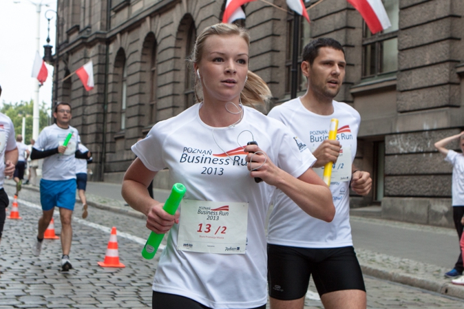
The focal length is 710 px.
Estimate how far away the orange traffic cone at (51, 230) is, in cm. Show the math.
Edges: (51, 218), (51, 239)
Physical size ≈ 35.2 cm
Apparent size = 239 - 218 = 21 px
Distance from the camera = focal length * physical size / apparent size = 710 * 35.2 / 21 = 1190.1 cm
